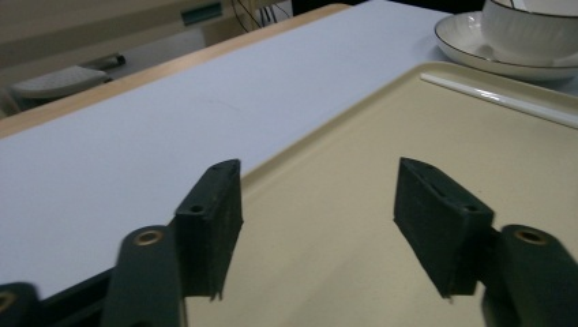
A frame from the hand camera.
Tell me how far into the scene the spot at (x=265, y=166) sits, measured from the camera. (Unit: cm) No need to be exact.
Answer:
It's about 23cm away.
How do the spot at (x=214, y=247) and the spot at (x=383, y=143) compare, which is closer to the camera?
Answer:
The spot at (x=214, y=247) is in front.
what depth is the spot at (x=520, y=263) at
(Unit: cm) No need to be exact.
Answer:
The depth is 6cm.
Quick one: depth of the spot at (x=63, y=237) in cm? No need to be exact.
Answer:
I'd estimate 20cm.
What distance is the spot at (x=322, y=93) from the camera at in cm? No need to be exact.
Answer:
33cm from the camera.
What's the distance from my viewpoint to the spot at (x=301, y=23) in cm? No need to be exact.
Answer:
I'd estimate 55cm.
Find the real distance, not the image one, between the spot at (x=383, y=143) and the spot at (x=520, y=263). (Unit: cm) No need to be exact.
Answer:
It comes to 21cm.
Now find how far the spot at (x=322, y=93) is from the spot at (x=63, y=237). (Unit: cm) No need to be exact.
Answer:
Somewhere around 26cm.
